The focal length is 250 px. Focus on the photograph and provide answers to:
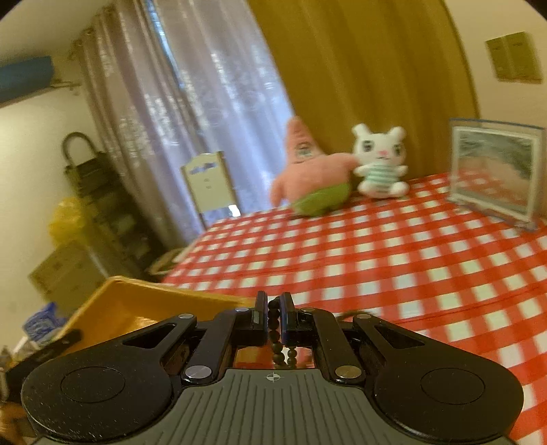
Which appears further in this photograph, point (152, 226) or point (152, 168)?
point (152, 226)

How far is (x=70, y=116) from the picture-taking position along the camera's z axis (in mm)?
1612

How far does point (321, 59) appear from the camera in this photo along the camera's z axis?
0.52 m

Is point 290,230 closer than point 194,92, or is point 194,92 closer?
point 290,230

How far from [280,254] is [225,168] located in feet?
3.93

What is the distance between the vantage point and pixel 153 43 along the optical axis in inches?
49.64

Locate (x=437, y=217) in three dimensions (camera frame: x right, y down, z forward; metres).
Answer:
(0.322, -0.037, 0.426)

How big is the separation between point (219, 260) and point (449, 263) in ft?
1.58

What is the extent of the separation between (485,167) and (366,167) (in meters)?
0.28

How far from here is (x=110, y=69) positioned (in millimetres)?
1448

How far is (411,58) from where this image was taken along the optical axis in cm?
44.6

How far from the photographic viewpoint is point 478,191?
35.9 cm

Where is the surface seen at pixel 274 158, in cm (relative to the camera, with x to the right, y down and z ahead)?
(1.0, -48.9, 156.5)

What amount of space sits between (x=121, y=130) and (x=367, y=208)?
206.2 cm

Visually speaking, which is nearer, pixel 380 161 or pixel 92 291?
pixel 380 161

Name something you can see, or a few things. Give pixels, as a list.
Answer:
- dark beaded bracelet (276, 344)

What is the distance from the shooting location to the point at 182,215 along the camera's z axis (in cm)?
197.5

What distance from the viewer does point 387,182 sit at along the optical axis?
535 mm
